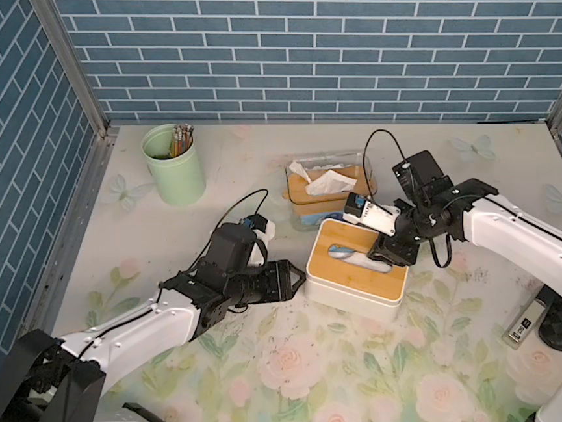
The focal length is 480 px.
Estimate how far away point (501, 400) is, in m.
0.823
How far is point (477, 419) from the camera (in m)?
0.798
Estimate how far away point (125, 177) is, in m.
1.123
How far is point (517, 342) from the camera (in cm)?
86.4
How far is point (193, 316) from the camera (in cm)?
60.2
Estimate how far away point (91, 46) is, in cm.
108.9
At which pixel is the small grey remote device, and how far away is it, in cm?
(518, 331), 86.0 cm
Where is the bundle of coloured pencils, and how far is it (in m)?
(182, 136), 0.960 m
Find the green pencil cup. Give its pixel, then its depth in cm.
(179, 179), 98.3 cm
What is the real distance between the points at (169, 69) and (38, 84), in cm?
27.8
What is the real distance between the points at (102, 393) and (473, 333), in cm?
67.3
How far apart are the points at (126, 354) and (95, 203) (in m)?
0.658
